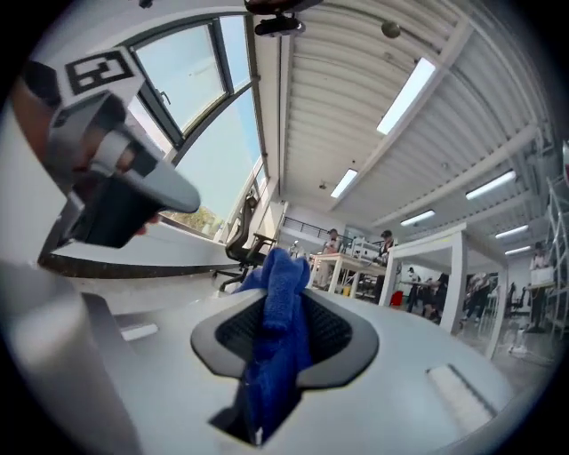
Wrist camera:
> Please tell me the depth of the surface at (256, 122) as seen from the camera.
1996 millimeters
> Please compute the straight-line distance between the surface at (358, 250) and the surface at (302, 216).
2367 millimeters
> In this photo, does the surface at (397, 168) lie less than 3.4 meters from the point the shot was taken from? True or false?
true
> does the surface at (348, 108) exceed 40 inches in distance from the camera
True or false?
true
